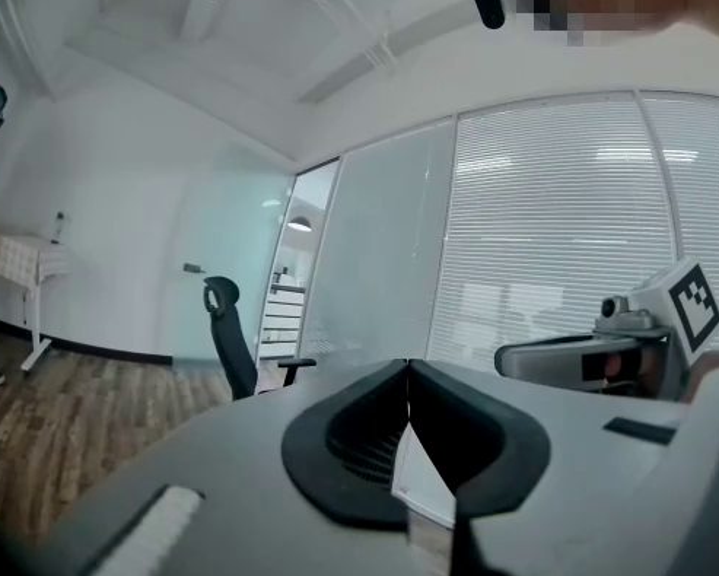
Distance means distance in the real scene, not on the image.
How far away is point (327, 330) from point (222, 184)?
5.855 ft

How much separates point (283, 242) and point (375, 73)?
2222mm

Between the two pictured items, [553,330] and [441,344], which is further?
[441,344]

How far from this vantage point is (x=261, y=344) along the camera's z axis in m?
2.770

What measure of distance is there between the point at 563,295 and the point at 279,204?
268.4 centimetres

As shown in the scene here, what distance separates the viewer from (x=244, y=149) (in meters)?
2.011

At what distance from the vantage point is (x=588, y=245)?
585 mm

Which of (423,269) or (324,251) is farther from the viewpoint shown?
(324,251)

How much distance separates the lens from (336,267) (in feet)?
5.421

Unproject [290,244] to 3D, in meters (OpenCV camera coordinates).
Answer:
(-0.875, -0.535, 2.752)

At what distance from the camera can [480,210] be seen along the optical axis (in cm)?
93.2

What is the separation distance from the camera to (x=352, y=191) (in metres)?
1.646

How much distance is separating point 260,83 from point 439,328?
3.178 metres

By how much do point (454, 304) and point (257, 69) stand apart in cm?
326.2

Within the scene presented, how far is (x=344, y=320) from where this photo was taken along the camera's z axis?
1524mm

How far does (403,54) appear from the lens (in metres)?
1.436

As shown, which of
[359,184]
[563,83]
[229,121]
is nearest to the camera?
[563,83]

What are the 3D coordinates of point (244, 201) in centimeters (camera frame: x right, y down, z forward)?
(-124.9, -86.6, 215.9)

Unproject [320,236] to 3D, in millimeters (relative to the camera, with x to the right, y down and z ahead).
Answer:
(-341, -426, 1850)

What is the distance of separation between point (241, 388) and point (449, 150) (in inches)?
64.51

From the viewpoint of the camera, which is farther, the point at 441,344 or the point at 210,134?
the point at 210,134

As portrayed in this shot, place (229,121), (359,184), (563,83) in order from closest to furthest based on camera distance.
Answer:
(563,83)
(359,184)
(229,121)

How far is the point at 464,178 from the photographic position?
0.999 metres
